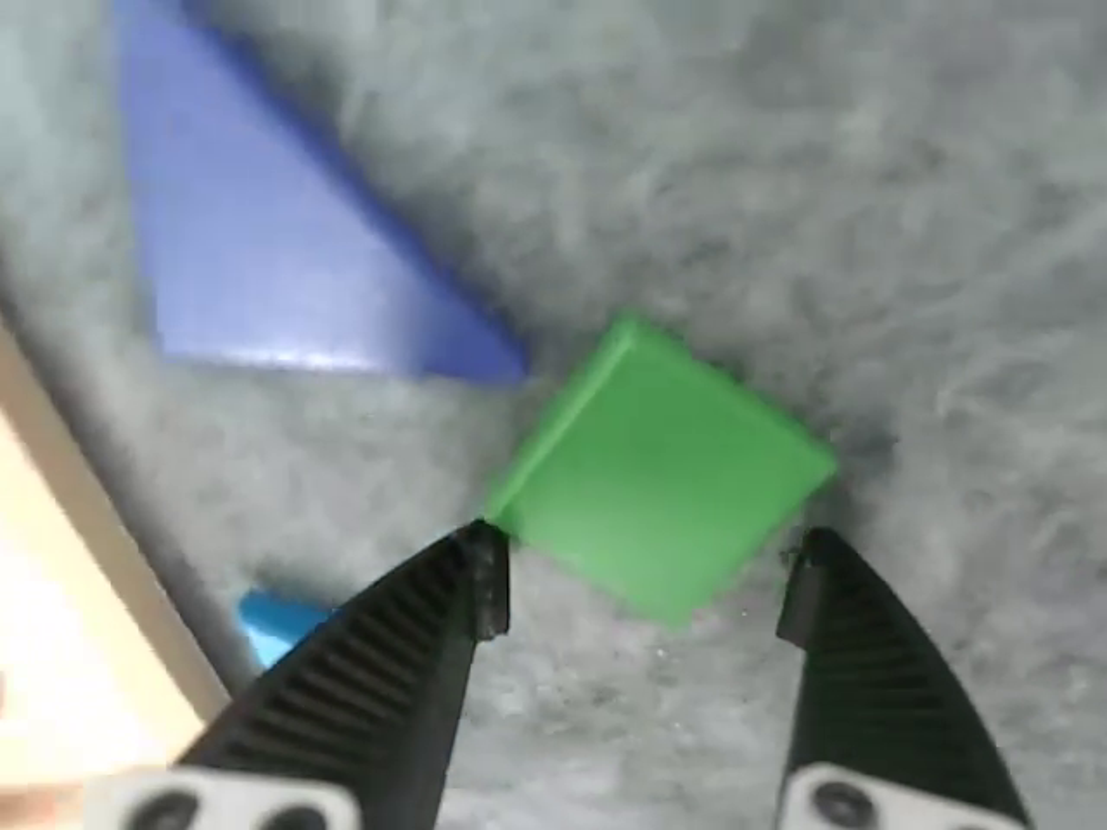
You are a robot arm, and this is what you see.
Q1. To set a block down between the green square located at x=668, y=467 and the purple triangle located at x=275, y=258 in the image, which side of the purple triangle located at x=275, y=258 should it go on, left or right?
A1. right

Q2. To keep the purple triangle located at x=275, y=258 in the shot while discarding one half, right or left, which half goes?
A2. right

